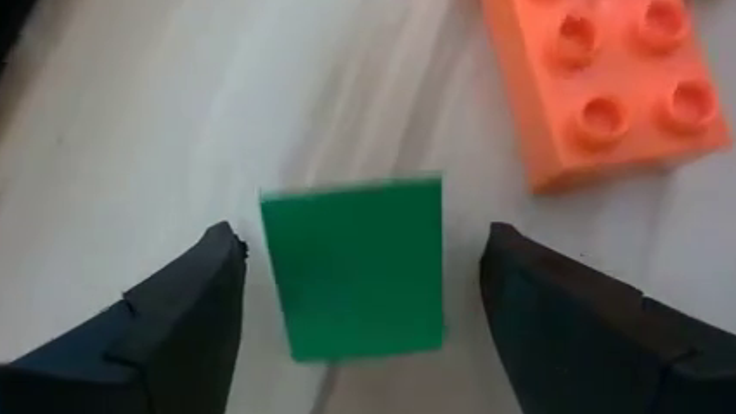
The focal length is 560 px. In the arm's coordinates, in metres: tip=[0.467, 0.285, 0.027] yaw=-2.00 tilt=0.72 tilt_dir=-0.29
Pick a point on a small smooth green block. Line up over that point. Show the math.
Small smooth green block: pixel (357, 267)
Spot straight below the gripper: (359, 255)
Gap right in the image: about 0.000 m
Gap up in the image: about -0.005 m
Image right, in the arm's axes = (cos(yaw), sin(yaw)) = (cos(-2.00), sin(-2.00)) = (-0.416, -0.909)
Image up, in the arm's axes = (-sin(yaw), cos(yaw)) = (0.909, -0.416)
Move = gap right * image right + gap up * image up = 0.000 * (-0.416, -0.909) + (-0.005) * (0.909, -0.416) = (-0.005, 0.002) m
Target = tip + move = (0.467, 0.285) + (-0.005, 0.002) = (0.462, 0.287) m
Length of the move = sqrt((-0.005)^2 + 0.002^2) = 0.005 m
Lined up to begin with (within 0.02 m)? 0.005 < 0.02, so yes
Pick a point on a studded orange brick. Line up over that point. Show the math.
Studded orange brick: pixel (600, 23)
Spot straight below the gripper: (359, 255)
Gap right in the image: about 0.044 m
Gap up in the image: about 0.036 m
Image right, in the arm's axes = (cos(yaw), sin(yaw)) = (cos(-2.00), sin(-2.00)) = (-0.416, -0.909)
Image up, in the arm's axes = (-sin(yaw), cos(yaw)) = (0.909, -0.416)
Move = gap right * image right + gap up * image up = 0.044 * (-0.416, -0.909) + 0.036 * (0.909, -0.416) = (0.014, -0.055) m
Target = tip + move = (0.467, 0.285) + (0.014, -0.055) = (0.481, 0.230) m
Length of the move = sqrt(0.014^2 + (-0.055)^2) = 0.057 m
Lined up to begin with (within 0.02 m)? 0.057 >= 0.02, so no
